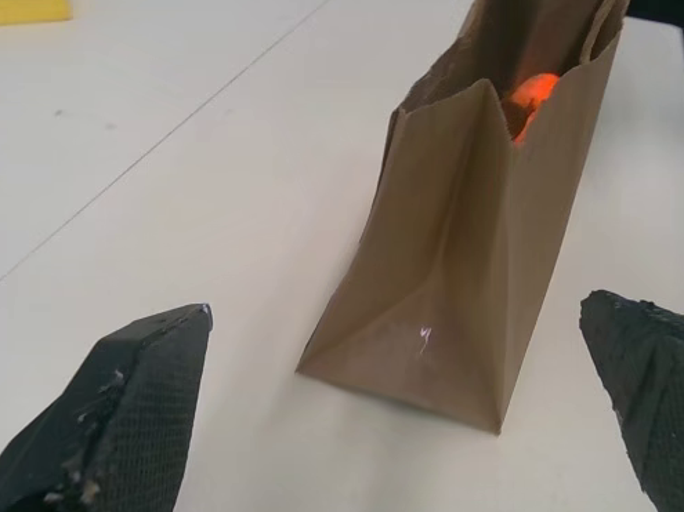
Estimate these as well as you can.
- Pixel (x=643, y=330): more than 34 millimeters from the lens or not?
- yes
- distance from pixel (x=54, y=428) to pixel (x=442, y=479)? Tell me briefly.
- It comes to 191 millimeters.
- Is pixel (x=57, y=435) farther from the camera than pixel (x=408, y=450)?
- no
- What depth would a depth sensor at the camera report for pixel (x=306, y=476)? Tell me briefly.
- I'd estimate 220 millimeters.
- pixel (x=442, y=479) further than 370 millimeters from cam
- no
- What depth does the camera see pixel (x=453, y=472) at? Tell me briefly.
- 225 millimeters, roughly.
